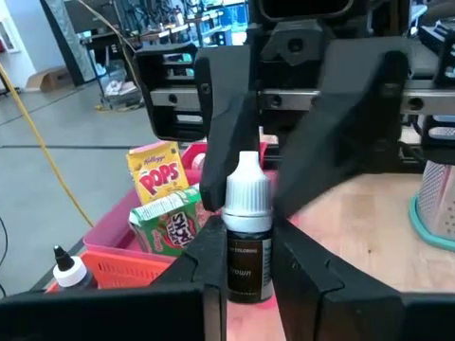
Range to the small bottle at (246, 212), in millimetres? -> It's 94 millimetres away.
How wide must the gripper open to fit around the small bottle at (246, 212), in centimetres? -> Probably around 1.4 centimetres.
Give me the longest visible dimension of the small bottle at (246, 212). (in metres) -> Probably 0.047 metres.
